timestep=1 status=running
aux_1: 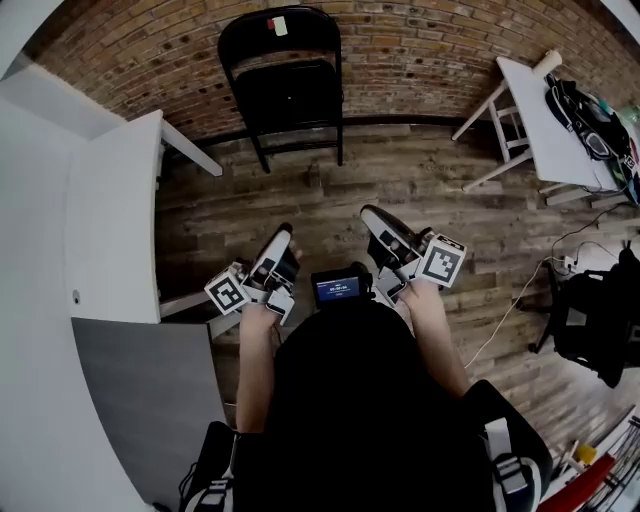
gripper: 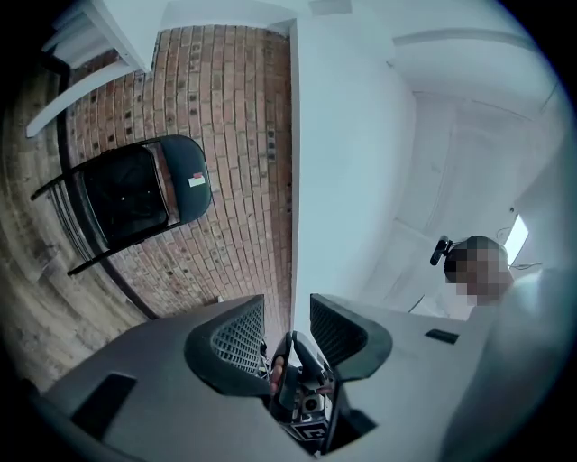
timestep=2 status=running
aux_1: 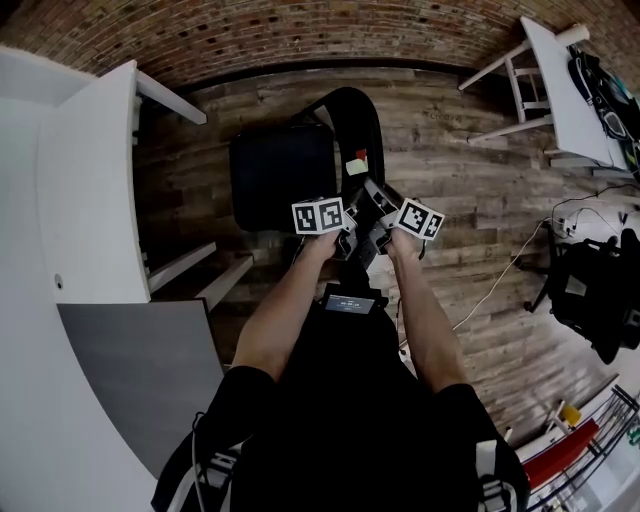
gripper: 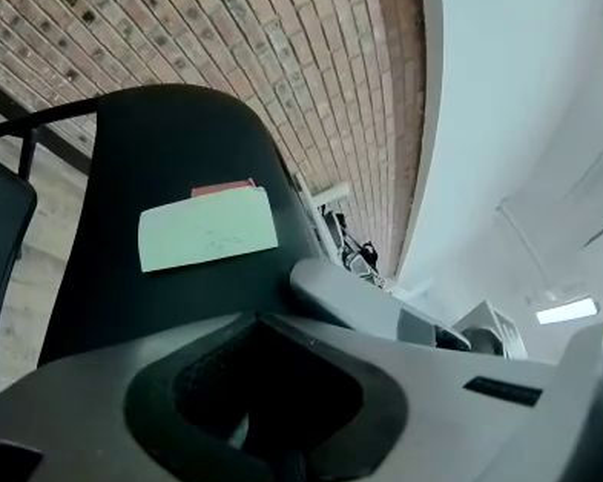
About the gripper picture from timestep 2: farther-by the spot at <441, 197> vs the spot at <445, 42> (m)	1.01
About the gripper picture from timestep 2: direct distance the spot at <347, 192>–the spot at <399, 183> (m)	0.49
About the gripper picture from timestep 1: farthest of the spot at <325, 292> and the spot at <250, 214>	spot at <325, 292>
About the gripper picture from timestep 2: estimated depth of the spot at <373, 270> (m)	1.35
